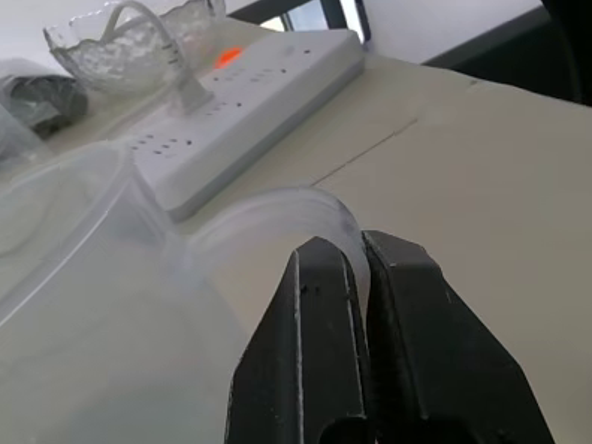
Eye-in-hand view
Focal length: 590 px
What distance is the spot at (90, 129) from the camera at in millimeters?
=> 486
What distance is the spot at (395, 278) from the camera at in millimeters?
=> 76
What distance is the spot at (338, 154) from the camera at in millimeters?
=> 319
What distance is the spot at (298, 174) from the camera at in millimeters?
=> 316
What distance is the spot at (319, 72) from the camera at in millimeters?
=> 366
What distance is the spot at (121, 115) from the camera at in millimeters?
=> 491
